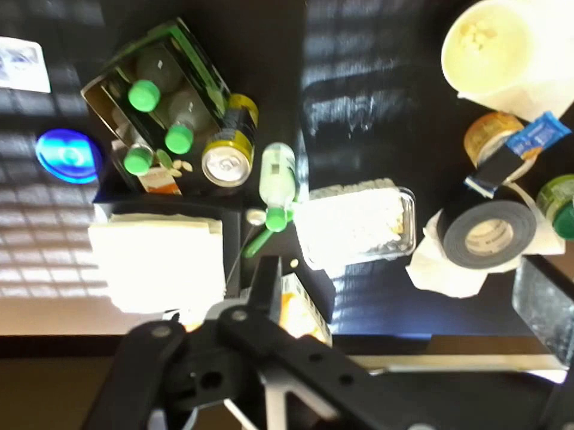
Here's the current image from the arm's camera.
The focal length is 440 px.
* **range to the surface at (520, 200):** 66.9cm
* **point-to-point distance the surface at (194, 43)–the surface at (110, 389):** 51.3cm
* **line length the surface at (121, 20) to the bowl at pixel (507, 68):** 48.6cm
